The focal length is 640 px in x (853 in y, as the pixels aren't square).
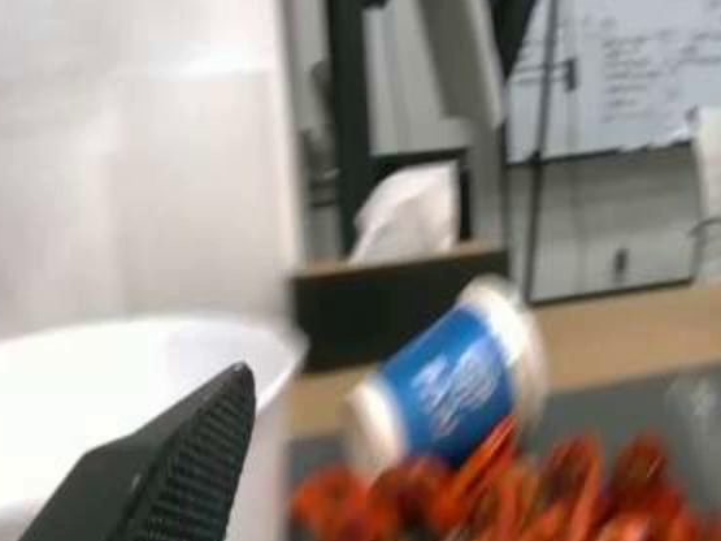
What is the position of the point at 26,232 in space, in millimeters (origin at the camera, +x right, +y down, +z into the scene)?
(-339, -28, 710)

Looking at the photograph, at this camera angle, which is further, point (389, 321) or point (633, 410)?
point (389, 321)

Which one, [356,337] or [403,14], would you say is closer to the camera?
[356,337]

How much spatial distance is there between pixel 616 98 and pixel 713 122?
0.631m

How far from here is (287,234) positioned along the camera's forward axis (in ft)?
2.323

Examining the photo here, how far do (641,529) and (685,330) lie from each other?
1.333 ft

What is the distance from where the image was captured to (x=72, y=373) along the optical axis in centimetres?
41.0

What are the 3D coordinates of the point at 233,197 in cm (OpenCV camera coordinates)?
(-12.8, -5.6, 68.6)

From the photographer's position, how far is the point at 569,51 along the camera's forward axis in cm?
247.9

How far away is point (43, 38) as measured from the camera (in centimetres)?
69.0

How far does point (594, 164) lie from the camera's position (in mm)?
2648

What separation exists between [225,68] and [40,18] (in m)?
0.176

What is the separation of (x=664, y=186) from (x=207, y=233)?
8.089 feet

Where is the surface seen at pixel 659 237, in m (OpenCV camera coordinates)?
(1.340, -0.115, 2.681)

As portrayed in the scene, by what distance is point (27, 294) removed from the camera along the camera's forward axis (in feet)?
2.350

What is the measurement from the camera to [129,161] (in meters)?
0.682

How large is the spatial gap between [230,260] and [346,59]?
26.8cm

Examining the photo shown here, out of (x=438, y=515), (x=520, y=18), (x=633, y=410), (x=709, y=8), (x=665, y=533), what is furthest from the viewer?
(x=709, y=8)

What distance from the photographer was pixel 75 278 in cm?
71.8

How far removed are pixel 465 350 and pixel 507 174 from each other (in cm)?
233.1

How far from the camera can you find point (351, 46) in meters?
0.832

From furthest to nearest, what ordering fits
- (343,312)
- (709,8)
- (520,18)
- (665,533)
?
(709,8), (520,18), (343,312), (665,533)

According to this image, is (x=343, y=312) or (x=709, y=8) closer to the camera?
(x=343, y=312)
